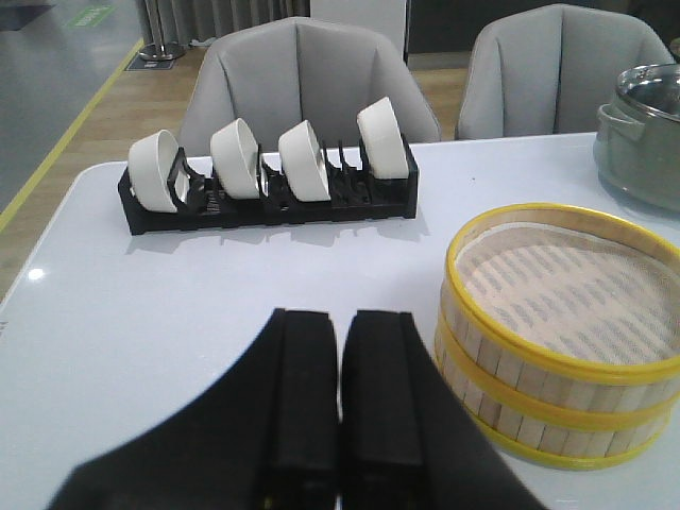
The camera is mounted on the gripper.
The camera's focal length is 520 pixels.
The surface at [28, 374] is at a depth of 532 mm.
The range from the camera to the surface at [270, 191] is 743 mm.
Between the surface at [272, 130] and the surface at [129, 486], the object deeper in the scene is the surface at [272, 130].
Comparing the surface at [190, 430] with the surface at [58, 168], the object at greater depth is the surface at [58, 168].
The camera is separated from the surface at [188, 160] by 889 mm.
